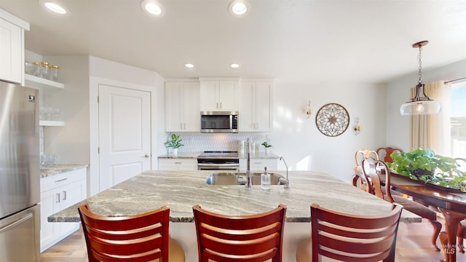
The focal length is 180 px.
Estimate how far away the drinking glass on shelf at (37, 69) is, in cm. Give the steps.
Opposite edges: (36, 61), (36, 76)
True span ≈ 17.7 cm
Apparent span = 76 - 61 = 15 px
Depth = focal length * true span / apparent span = 180 * 17.7 / 15 = 212.4 cm
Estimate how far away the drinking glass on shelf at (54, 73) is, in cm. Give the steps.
Opposite edges: (55, 65), (53, 80)
True span ≈ 20.8 cm
Apparent span = sqrt((55 - 53)^2 + (80 - 65)^2) = 15 px
Depth = focal length * true span / apparent span = 180 * 20.8 / 15 = 249.6 cm
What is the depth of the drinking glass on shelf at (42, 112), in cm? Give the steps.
Opposite edges: (42, 106), (42, 120)
True span ≈ 17.9 cm
Apparent span = 120 - 106 = 14 px
Depth = focal length * true span / apparent span = 180 * 17.9 / 14 = 230.1 cm
